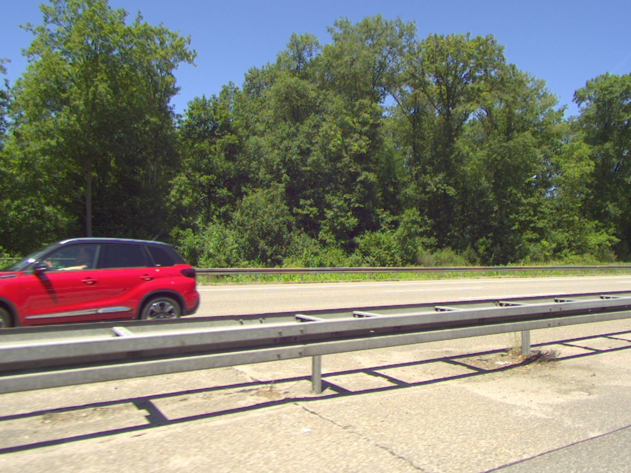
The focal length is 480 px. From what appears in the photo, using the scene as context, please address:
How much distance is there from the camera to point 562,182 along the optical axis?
6688 cm

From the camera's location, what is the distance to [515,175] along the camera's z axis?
57.9m

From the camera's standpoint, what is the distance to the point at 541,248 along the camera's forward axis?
62.7 m

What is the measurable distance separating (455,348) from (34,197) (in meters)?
45.3

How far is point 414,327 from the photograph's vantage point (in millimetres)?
5107

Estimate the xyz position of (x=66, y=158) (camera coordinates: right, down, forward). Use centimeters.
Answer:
(-2391, -717, 4486)

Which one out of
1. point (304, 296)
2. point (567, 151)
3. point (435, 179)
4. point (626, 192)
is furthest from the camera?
point (626, 192)

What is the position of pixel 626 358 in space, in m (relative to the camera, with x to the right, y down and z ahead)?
(4.21, 1.59, 6.73)

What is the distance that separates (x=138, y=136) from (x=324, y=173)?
20966mm

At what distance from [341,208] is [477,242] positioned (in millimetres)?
17664

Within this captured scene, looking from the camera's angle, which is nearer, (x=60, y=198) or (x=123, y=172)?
(x=60, y=198)

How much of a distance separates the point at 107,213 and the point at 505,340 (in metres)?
43.7

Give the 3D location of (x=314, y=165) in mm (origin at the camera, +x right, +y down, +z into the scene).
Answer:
(-161, -6981, 48770)

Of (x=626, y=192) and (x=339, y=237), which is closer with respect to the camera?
(x=339, y=237)

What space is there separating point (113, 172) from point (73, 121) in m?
10.8

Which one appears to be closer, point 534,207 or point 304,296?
point 304,296

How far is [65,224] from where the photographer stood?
38.9 m

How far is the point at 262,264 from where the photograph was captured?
8.95 m

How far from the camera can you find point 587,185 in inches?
2893

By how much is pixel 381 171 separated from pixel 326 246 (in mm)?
18504

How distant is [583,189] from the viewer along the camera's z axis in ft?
240

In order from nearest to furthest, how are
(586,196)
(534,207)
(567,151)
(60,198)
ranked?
1. (60,198)
2. (534,207)
3. (567,151)
4. (586,196)

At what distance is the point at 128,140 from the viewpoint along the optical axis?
4247 cm
